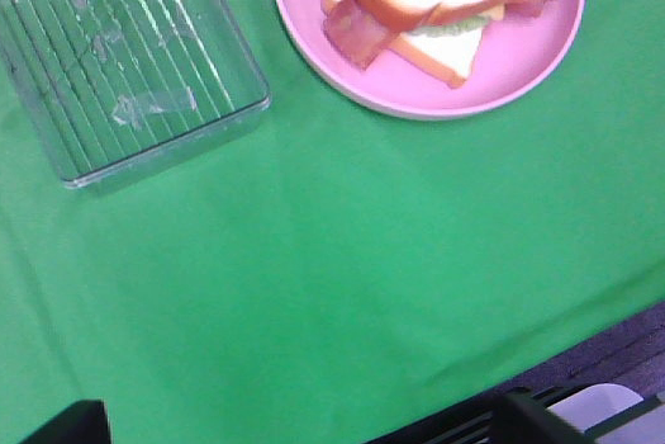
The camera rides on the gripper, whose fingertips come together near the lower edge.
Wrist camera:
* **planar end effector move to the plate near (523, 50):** right 159 millimetres and up 64 millimetres
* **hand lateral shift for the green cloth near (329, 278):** right 25 millimetres
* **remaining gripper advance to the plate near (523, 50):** 352 millimetres
